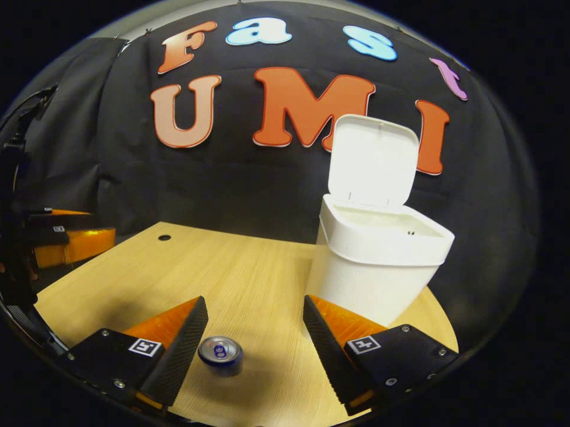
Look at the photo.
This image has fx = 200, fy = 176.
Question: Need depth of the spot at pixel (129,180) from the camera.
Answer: Roughly 56.2 centimetres.

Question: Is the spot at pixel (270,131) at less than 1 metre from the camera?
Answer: Yep.

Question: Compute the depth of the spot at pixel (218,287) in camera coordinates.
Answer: Roughly 39.5 centimetres.

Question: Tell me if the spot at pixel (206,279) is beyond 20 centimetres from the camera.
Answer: Yep.

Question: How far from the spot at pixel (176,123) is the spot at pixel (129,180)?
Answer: Roughly 33.3 centimetres.

